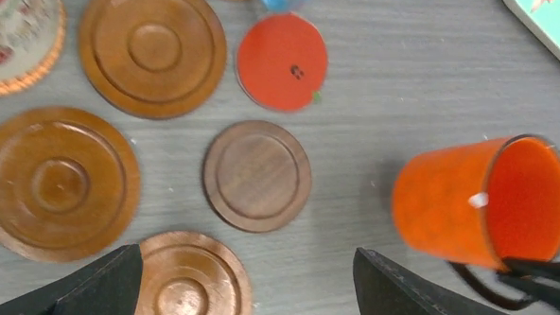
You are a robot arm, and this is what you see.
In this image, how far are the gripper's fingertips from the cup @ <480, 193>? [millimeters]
169 mm
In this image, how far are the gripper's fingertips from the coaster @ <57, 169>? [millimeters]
196 mm
